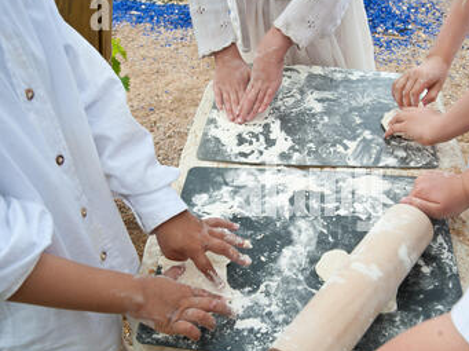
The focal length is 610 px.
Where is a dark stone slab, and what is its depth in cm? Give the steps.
Pixel: (303, 251)
Endpoints: (140, 325), (454, 262)
Size in the image = sqrt((454 - 140)^2 + (325 - 262)^2) = 320 px
Physical size: about 39.7 cm
Depth = focal length * physical size / size in the image = 610 * 39.7 / 320 = 75.7 cm
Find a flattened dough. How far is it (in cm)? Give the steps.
Pixel: (336, 264)
Endpoints: (322, 256), (396, 310)
Size in the image = sqrt((396 - 322)^2 + (310 - 256)^2) = 92 px
Physical size: about 11.0 cm
Depth = focal length * physical size / size in the image = 610 * 11.0 / 92 = 72.9 cm
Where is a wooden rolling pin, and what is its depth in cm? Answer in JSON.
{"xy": [355, 293], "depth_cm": 65.9}
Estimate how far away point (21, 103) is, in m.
0.618
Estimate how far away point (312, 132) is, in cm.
93.4
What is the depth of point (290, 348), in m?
0.615
